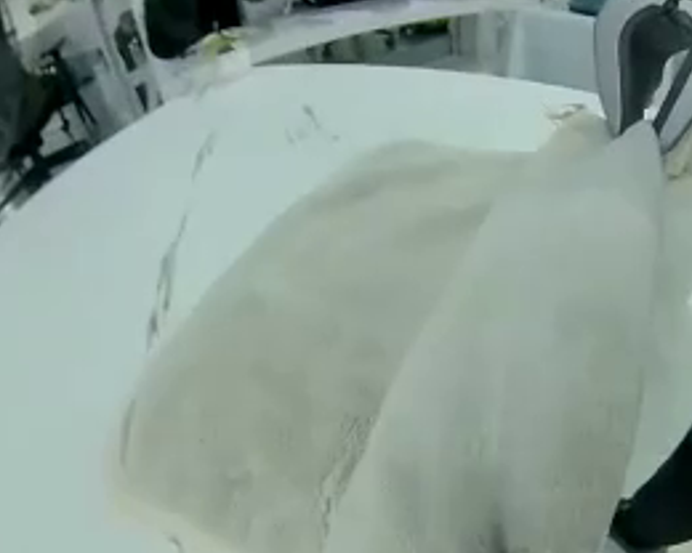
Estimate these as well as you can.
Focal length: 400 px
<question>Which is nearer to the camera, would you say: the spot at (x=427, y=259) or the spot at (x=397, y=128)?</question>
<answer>The spot at (x=427, y=259)</answer>
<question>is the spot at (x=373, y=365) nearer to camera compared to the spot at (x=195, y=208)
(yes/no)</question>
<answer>Yes</answer>
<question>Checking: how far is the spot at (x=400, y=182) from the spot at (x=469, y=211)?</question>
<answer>67 millimeters</answer>
